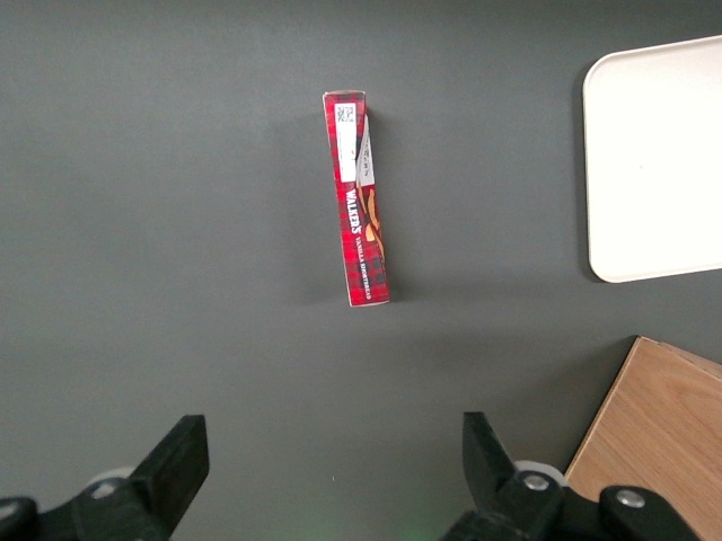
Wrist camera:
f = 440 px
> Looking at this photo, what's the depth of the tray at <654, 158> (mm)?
~508 millimeters
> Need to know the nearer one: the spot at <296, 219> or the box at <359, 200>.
the box at <359, 200>
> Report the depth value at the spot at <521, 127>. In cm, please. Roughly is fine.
~51 centimeters
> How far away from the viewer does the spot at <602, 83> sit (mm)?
~491 millimeters
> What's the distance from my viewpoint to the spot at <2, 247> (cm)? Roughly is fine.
~55 centimeters
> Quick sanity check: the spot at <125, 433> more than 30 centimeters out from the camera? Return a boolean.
true
